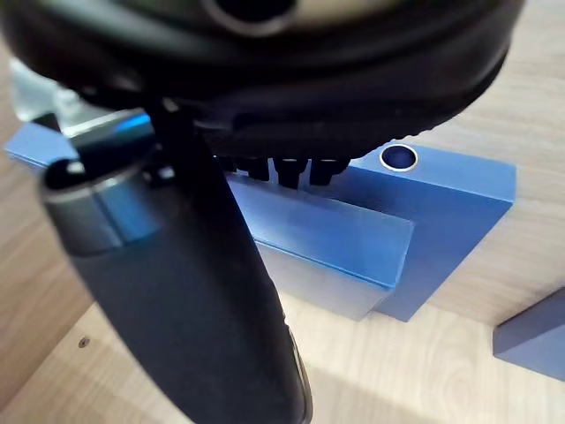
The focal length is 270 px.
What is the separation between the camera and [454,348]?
0.972 ft

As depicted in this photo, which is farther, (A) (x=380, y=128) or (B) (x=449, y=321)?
(B) (x=449, y=321)

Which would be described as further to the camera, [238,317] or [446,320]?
[446,320]

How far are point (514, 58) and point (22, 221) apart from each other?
0.418 meters

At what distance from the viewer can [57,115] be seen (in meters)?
0.047

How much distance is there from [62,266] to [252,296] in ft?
1.183

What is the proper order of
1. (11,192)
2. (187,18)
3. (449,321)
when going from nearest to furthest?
(187,18) → (11,192) → (449,321)

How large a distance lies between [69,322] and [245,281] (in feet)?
1.359

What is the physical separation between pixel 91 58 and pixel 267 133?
0.035 m

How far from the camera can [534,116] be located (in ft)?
0.550

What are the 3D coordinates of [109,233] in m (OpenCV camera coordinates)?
(-0.030, 0.003, 0.045)

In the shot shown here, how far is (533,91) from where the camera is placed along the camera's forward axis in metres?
0.159

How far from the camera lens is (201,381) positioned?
0.201 ft

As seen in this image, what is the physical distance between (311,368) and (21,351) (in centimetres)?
33.2

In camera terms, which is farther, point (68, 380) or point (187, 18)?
point (68, 380)

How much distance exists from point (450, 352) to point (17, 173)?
47.3cm

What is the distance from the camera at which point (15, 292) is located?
10.72 inches

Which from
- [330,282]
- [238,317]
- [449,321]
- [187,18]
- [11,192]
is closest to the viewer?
[187,18]

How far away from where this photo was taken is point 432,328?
0.308 m

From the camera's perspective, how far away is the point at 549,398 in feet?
0.863

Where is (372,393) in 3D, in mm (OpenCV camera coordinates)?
(90, 190, 282)

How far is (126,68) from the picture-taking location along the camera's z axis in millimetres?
43
